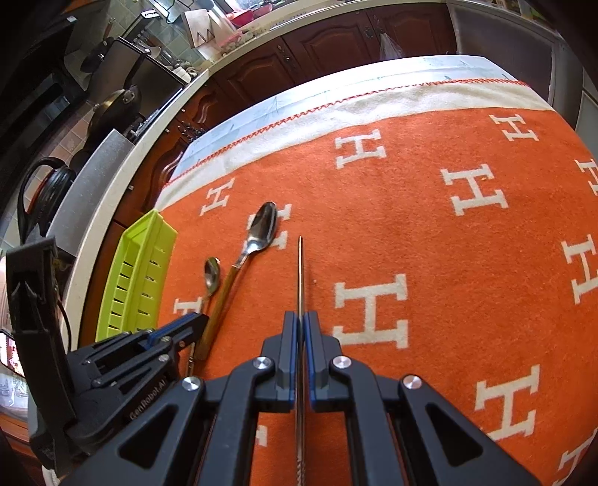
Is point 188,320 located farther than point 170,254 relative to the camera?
No

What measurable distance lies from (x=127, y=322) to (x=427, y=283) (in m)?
0.26

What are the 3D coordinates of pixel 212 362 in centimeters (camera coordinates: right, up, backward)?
(-7.0, -8.5, -16.2)

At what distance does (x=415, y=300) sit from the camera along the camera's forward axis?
11.8cm

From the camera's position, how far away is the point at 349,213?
163mm

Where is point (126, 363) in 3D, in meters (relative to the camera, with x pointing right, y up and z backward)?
(-0.106, -0.065, -0.098)

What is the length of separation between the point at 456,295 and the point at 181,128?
0.78m

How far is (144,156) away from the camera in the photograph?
16.75 inches

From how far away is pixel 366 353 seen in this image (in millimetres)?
118

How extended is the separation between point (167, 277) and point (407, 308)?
0.825 ft

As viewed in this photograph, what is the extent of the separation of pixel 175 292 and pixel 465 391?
0.27 meters

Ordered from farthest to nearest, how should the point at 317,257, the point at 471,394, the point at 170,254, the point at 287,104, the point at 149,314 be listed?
1. the point at 287,104
2. the point at 170,254
3. the point at 149,314
4. the point at 317,257
5. the point at 471,394

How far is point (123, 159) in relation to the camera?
0.42 metres

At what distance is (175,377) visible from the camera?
0.324 feet

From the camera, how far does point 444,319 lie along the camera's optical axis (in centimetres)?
10.5

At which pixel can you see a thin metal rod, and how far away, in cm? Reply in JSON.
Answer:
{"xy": [300, 269], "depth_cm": 14.9}

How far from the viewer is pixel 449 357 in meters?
0.10

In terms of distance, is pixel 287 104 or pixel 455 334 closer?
pixel 455 334
